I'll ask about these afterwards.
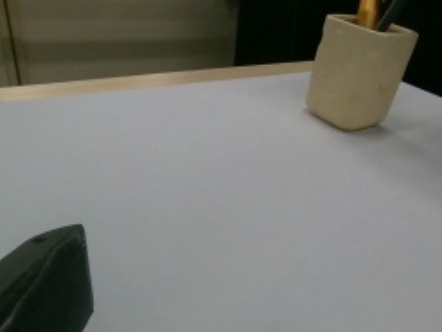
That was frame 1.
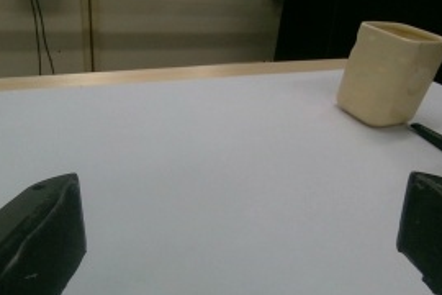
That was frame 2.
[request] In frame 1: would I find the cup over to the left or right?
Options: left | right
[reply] right
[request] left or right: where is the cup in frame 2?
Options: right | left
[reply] right
